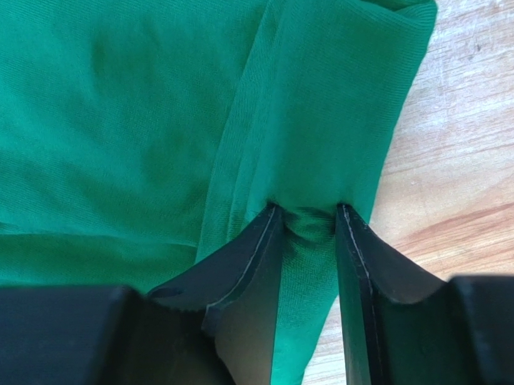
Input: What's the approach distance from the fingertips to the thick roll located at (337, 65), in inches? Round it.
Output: The thick roll located at (337, 65) is 1 inch ahead.
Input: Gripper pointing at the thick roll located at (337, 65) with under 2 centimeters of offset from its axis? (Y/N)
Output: N
